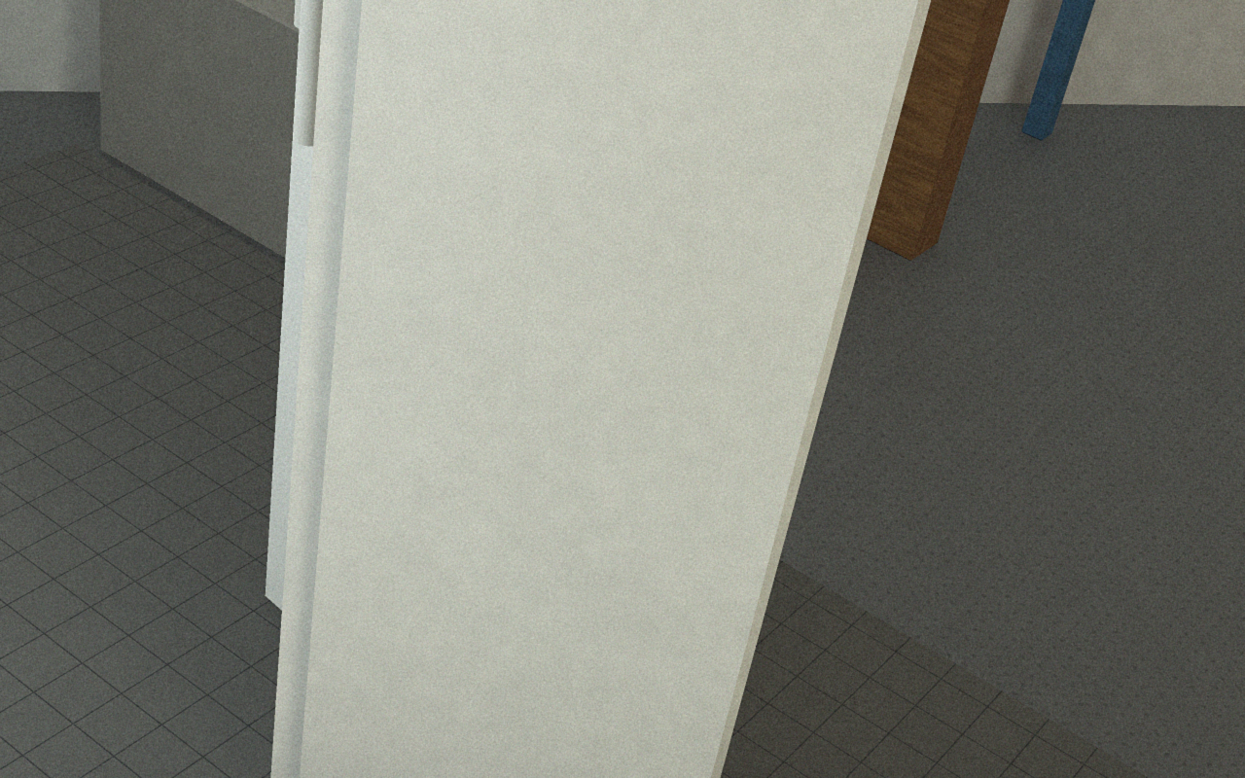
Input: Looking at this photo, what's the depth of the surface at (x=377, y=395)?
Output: 61.8 cm
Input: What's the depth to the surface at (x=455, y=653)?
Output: 67.5 cm
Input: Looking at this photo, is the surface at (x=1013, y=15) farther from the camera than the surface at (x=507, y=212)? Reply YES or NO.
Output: YES
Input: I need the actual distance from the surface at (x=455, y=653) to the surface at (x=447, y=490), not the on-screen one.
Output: 7.5 cm
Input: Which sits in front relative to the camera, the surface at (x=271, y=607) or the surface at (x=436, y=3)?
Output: the surface at (x=436, y=3)
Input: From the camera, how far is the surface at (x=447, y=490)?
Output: 63.4 cm
